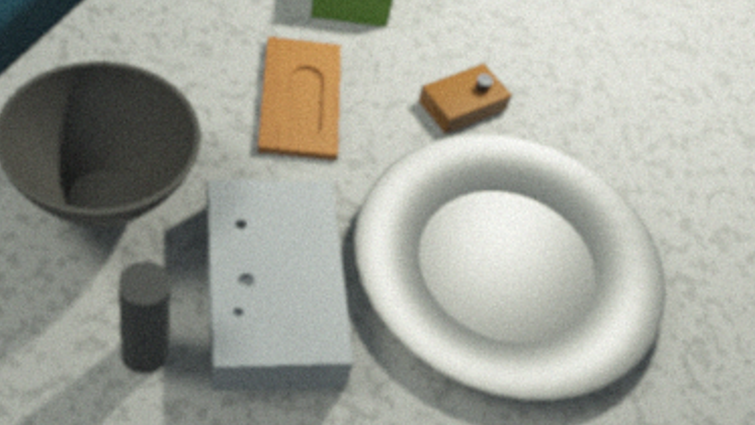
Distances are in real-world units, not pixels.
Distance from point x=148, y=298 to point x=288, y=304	4 inches
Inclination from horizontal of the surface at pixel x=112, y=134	55 deg
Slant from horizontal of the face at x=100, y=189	0 deg
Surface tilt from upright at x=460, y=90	90 deg
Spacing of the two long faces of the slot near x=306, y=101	1 inch
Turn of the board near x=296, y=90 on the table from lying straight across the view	90 deg
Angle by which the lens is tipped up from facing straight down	38 deg
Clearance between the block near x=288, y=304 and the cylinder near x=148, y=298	1 inch
